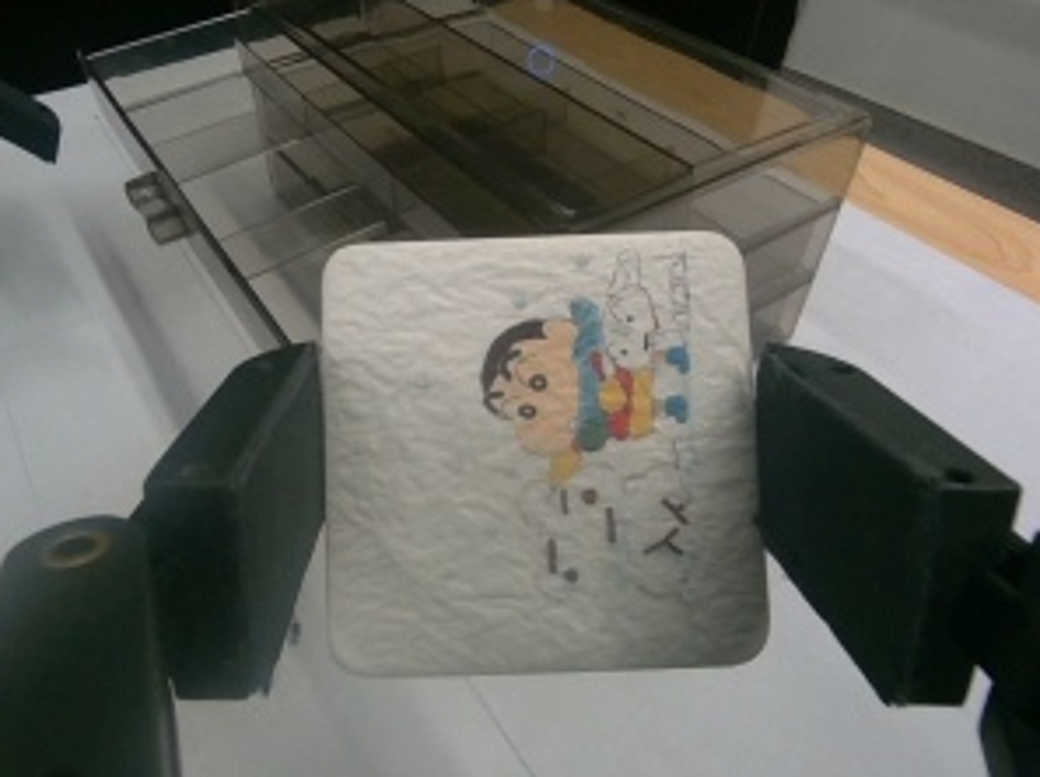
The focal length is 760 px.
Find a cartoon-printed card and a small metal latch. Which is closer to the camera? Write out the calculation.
Cartoon-printed card: at (548, 540), depth ≈ 9.2 cm
Small metal latch: at (166, 222), depth ≈ 23.9 cm
Comparison: 9.2 < 23.9
Closer to the camera: cartoon-printed card
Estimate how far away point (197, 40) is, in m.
0.33
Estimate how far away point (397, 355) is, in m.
0.10
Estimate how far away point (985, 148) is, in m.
1.50
